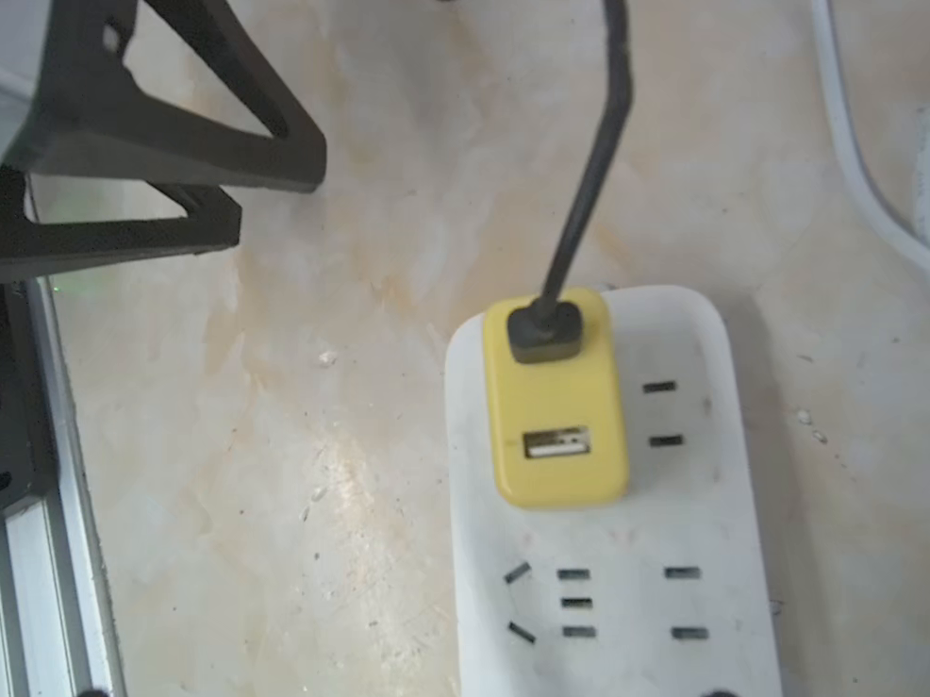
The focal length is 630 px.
**If I tell the robot to shift its gripper leftward in the camera frame, will that help it reach the power strip?**
no

**If the robot must leave behind whichever item appears nearer the top of the photo, which of the power strip or the yellow adapter does it take?**
the power strip

